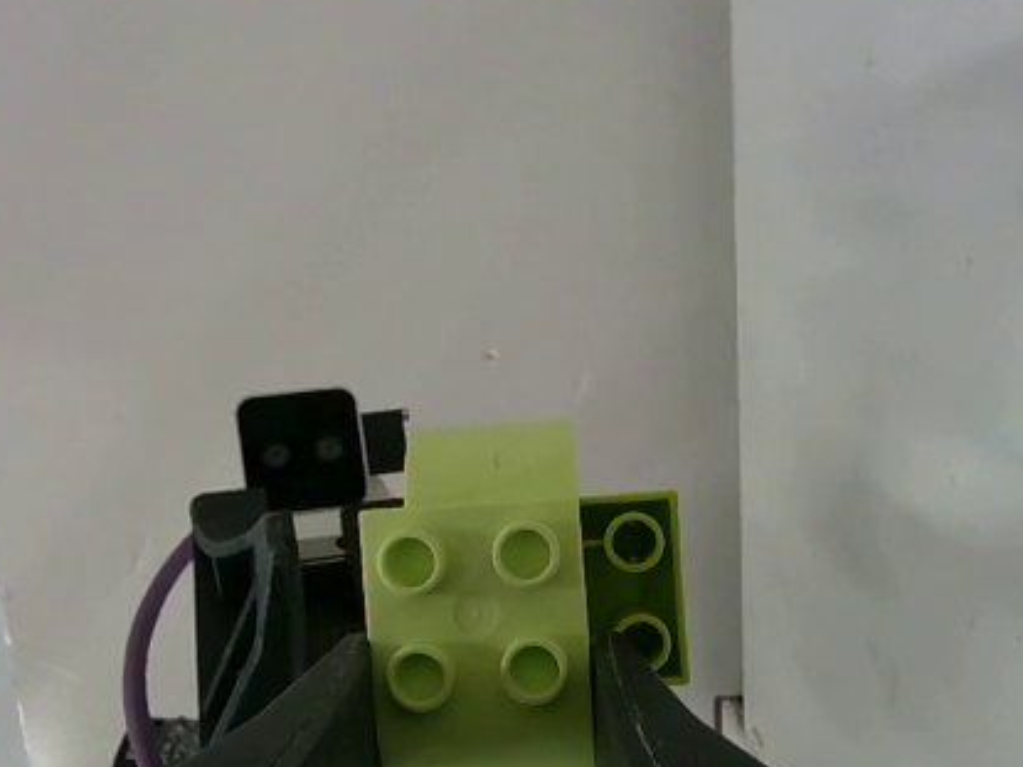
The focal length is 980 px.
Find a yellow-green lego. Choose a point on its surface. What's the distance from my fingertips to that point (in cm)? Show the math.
Where the fingertips would meet: at (490, 651), depth: about 14.9 cm
Yellow-green lego: at (479, 642), depth: about 14.0 cm
Forward = object depth - fingertip depth = 14.0 - 14.9 = -0.9 cm
Right of the fingertips: about -0.1 cm
Down from the fingertips: about -0.2 cm
Total distance = sqrt(forward^2 + right^2 + down^2) = sqrt((-0.9)^2 + (-0.1)^2 + (-0.2)^2) = 0.9 cm
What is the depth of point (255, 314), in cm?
69.3
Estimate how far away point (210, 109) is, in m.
0.659
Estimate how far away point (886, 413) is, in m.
0.363
